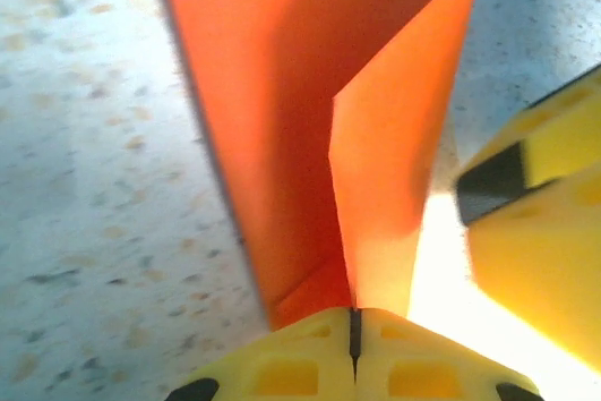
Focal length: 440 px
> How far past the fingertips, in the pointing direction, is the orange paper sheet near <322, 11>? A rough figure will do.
about 0.03 m
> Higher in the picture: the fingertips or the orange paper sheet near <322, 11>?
the orange paper sheet near <322, 11>
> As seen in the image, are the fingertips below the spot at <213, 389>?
no
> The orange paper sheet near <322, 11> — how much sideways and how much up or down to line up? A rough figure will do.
0.01 m left and 0.06 m up
